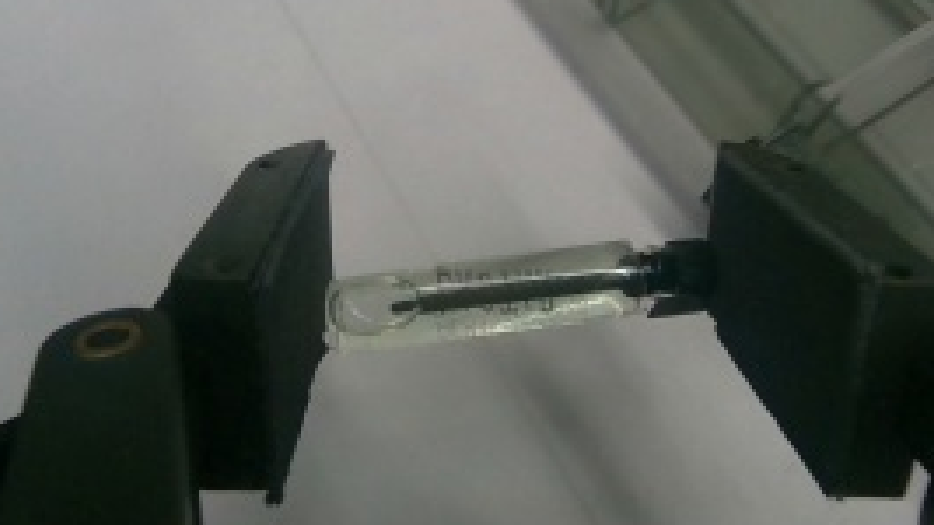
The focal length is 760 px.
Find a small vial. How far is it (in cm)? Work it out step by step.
Position in the image: (578, 285)
Edges: (327, 319), (653, 275)
Apparent size = sqrt((653 - 327)**2 + (319 - 275)**2) = 329 px
True size ~ 3.8 cm
Depth = focal length * true size / apparent size = 760 * 3.8 / 329 = 8.8 cm
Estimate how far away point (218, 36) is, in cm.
17.8
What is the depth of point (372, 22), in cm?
17.7
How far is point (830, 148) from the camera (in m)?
0.116
